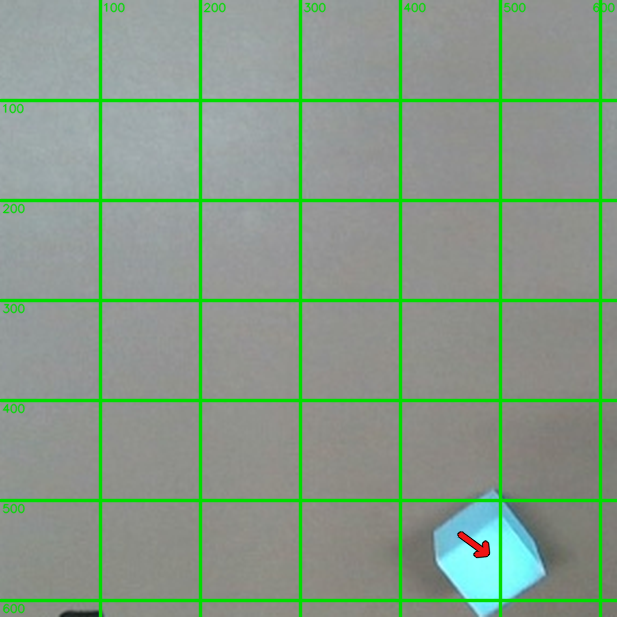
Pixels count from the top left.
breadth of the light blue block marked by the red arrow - 2.7 inches
